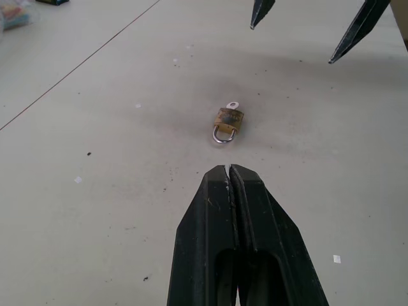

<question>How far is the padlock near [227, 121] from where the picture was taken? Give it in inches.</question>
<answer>Its depth is about 8.7 in.</answer>
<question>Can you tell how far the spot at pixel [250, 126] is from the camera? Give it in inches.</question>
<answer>Depth: 9.0 in.</answer>
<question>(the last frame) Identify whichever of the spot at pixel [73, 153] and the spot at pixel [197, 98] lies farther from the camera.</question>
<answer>Farther: the spot at pixel [197, 98]</answer>
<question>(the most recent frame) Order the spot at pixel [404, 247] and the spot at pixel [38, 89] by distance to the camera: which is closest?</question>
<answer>Going with the spot at pixel [404, 247].</answer>
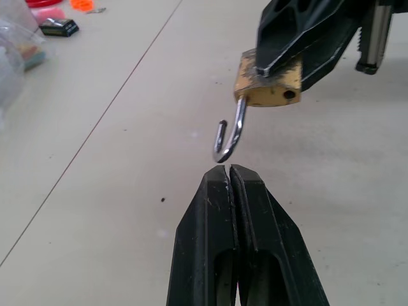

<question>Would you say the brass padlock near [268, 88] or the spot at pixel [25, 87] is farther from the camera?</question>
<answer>The spot at pixel [25, 87], it's more distant.</answer>
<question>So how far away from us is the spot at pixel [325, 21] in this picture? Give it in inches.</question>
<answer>It's 3.6 in away.</answer>
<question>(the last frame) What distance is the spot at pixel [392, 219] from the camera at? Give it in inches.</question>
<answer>Depth: 6.2 in.</answer>
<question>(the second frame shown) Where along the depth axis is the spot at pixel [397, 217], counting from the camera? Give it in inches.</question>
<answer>Depth: 6.2 in.</answer>
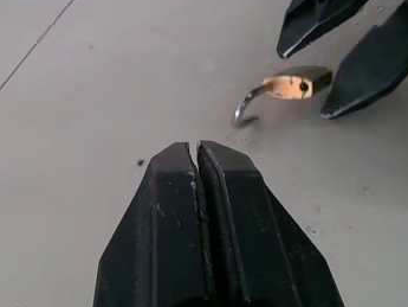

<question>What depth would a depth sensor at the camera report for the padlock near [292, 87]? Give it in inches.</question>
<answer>Somewhere near 8.2 in.</answer>
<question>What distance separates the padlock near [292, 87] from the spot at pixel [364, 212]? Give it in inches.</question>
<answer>I'd say 2.4 in.</answer>
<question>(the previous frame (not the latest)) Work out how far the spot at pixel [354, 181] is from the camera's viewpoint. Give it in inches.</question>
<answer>Roughly 7.1 in from the viewpoint.</answer>
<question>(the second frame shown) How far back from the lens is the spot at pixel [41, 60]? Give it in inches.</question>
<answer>That's 12.2 in.</answer>
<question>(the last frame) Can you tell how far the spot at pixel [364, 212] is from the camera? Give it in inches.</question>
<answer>Estimated at 7.2 in.</answer>
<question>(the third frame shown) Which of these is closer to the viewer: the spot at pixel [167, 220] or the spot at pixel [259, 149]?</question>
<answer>Looks like the spot at pixel [167, 220].</answer>
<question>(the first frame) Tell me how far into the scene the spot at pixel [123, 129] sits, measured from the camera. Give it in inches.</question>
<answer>I'd say 8.8 in.</answer>
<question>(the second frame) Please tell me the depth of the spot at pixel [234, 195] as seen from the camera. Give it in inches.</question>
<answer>Depth: 3.0 in.</answer>
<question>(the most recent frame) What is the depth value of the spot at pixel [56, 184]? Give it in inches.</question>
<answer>Somewhere near 7.6 in.</answer>
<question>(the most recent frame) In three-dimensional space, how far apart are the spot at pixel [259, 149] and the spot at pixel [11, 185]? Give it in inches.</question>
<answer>Somewhere around 4.2 in.</answer>
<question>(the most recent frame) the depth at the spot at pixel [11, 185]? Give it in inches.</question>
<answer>I'd estimate 7.5 in.</answer>
